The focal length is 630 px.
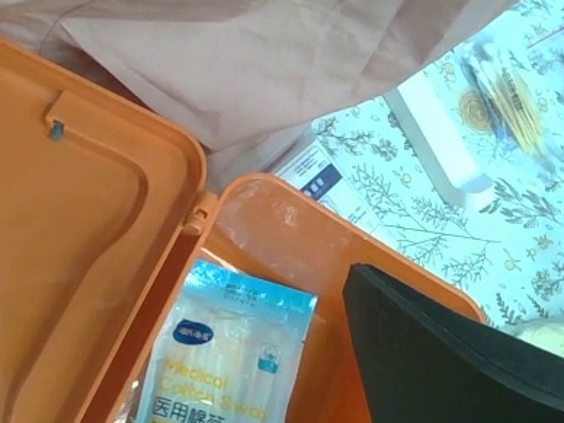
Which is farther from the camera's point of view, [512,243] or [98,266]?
[512,243]

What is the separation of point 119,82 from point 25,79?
5.2 cm

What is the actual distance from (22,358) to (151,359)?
0.116m

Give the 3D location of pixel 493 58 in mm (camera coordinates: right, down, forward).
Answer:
(178, -132, 569)

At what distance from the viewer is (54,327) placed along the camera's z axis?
26.2 cm

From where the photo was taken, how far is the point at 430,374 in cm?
10.7

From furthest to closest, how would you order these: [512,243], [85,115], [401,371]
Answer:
[512,243], [85,115], [401,371]

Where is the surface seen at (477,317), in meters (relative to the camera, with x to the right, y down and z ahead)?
(0.095, 0.053, 0.332)

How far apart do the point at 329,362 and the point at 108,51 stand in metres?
0.242

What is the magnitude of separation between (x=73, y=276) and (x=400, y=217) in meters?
0.278

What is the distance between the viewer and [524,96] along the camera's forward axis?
57.2 centimetres

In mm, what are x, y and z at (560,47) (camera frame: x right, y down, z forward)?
(249, -150, 610)

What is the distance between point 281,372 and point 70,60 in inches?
8.75

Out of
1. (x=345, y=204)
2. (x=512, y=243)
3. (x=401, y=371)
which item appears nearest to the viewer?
(x=401, y=371)

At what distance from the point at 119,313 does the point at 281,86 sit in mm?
160

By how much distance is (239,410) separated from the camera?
0.373 metres

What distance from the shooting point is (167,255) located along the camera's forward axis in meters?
0.278

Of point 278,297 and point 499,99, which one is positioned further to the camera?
point 499,99

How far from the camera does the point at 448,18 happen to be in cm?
31.4

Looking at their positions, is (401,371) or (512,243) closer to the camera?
(401,371)

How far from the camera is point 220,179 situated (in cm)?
40.6

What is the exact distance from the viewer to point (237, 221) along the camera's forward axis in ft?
1.167

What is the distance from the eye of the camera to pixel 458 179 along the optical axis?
490mm
